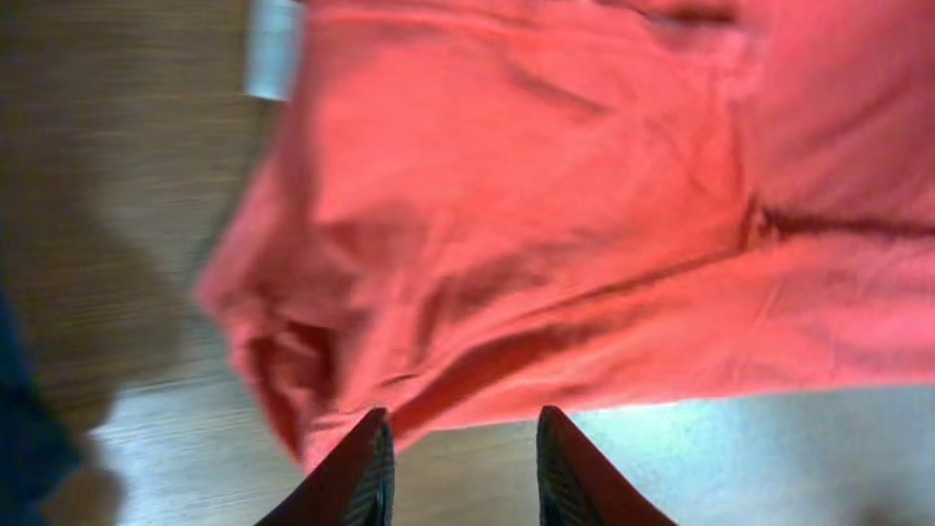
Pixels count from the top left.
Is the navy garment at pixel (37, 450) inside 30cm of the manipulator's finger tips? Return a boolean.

True

